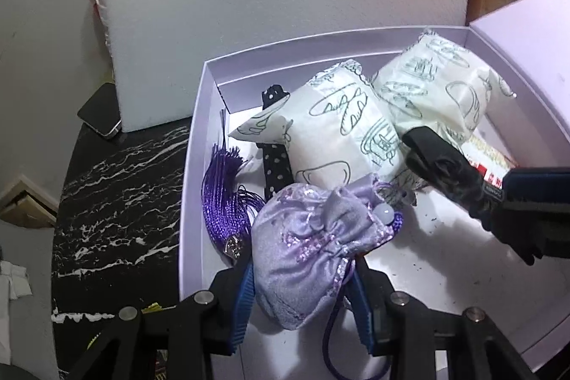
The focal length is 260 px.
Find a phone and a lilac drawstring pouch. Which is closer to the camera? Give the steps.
Phone: at (100, 114), depth ~ 24.7 cm
Lilac drawstring pouch: at (308, 233), depth ~ 8.6 cm
Comparison: 8.6 < 24.7
Answer: lilac drawstring pouch
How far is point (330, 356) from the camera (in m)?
0.112
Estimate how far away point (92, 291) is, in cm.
14.2
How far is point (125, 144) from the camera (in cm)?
22.0
